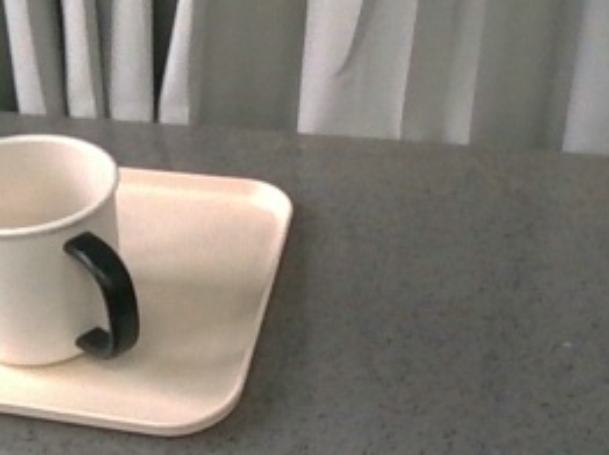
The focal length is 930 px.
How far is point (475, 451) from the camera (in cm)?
42.0
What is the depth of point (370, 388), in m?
0.456
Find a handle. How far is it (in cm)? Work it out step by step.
Location: (103, 344)
Opposite edges: (94, 236), (112, 356)
Apparent size = √((112 − 94)² + (356 − 236)²) = 121 px
Real size ≈ 5.8 cm
Distance from the camera = focal length × real size ÷ apparent size = 930 × 5.8 ÷ 121 = 44.6 cm
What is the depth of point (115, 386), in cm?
45.5
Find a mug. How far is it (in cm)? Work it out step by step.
Location: (22, 207)
Opposite edges: (13, 139), (44, 364)
Apparent size = √((44 − 13)² + (364 − 139)²) = 227 px
Real size ≈ 11.9 cm
Distance from the camera = focal length × real size ÷ apparent size = 930 × 11.9 ÷ 227 = 48.8 cm
